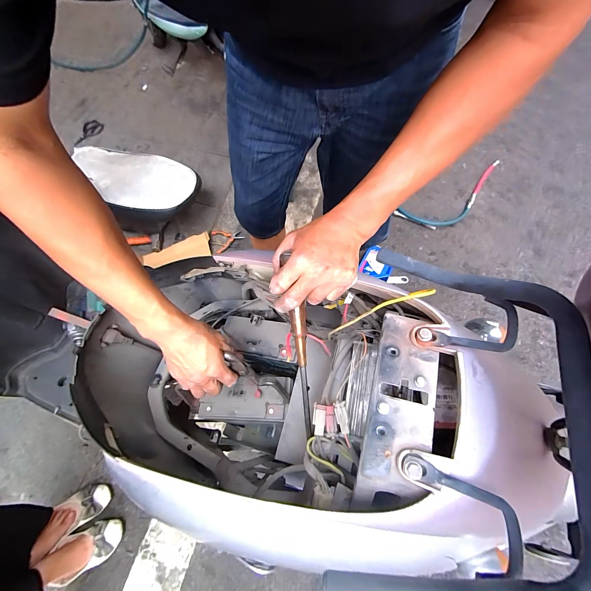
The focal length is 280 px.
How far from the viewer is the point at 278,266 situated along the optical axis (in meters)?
0.36

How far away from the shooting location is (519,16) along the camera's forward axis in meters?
0.23

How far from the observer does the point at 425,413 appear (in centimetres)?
26.6

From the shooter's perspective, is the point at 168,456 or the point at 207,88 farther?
the point at 207,88

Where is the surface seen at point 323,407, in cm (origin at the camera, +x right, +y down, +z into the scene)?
(3.7, 14.8, 36.9)

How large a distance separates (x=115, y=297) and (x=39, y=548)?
0.97 m

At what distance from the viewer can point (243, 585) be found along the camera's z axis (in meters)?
0.76

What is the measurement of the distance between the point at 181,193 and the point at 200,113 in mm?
741

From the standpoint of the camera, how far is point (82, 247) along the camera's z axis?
28.3cm

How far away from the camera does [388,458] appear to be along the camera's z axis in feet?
0.84

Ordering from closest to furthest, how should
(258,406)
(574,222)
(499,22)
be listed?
(499,22), (258,406), (574,222)

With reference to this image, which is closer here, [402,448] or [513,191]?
[402,448]

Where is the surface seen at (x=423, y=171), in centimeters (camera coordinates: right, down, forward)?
(14.1, -13.7, 30.7)

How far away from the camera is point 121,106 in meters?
1.52

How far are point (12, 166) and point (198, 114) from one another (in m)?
1.57

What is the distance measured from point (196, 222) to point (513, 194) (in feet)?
4.76

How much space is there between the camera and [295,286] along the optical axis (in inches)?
12.82

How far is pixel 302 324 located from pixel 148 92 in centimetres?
193.0

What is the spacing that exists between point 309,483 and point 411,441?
7.07 inches

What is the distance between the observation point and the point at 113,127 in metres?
1.46

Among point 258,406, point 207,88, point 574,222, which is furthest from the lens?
point 207,88

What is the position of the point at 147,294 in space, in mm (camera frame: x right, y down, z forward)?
(-175, -1, 330)

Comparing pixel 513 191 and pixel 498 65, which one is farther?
pixel 513 191
